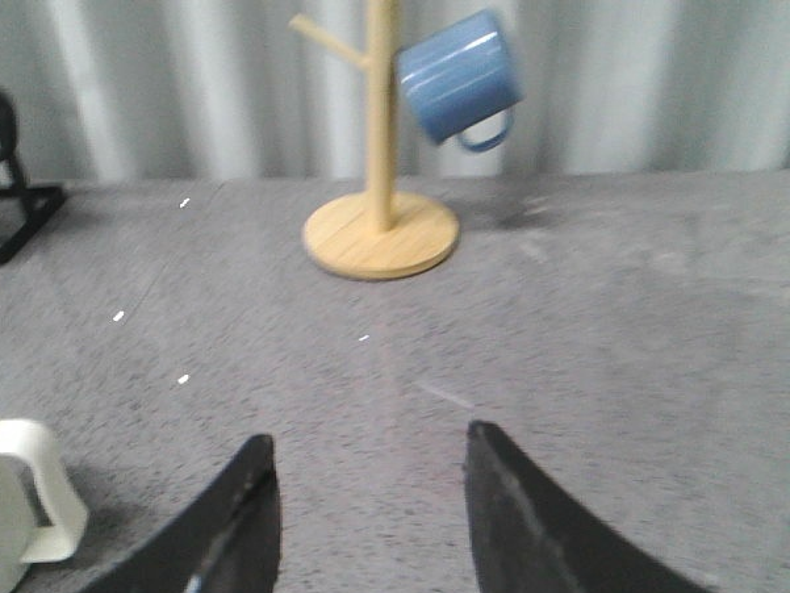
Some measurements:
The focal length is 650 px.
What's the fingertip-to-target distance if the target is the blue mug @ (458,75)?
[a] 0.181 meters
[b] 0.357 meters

b

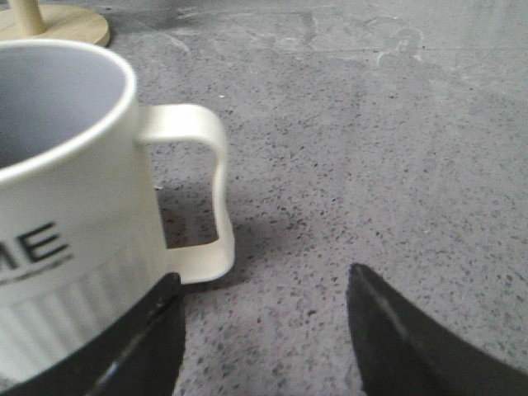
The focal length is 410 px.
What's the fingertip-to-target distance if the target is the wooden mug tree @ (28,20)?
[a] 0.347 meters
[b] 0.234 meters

a

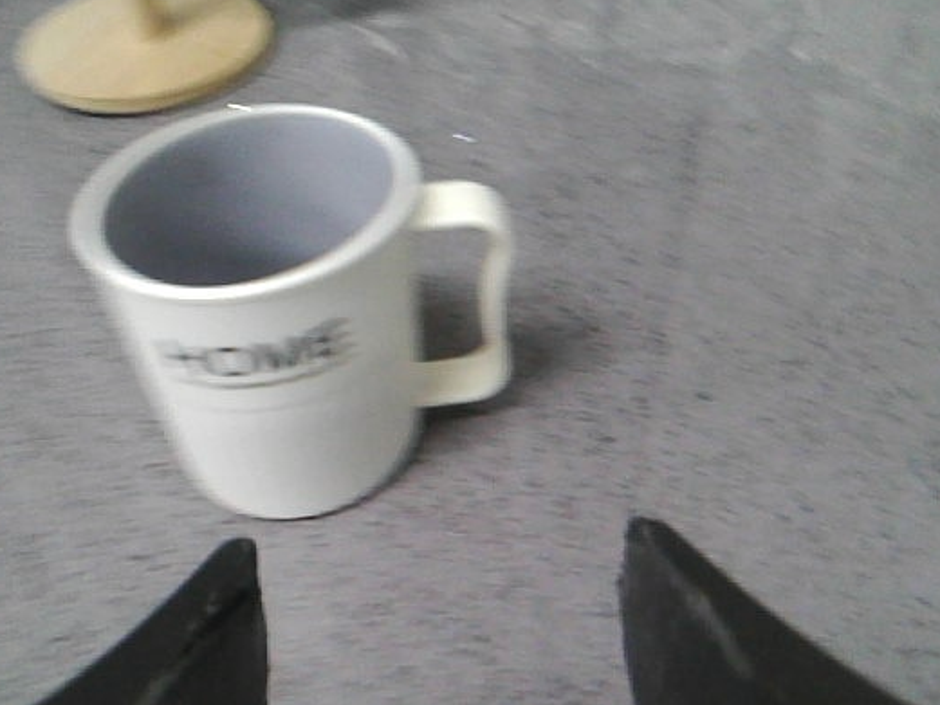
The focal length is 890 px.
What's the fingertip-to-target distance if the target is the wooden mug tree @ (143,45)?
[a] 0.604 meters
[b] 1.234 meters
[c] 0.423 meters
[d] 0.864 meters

c

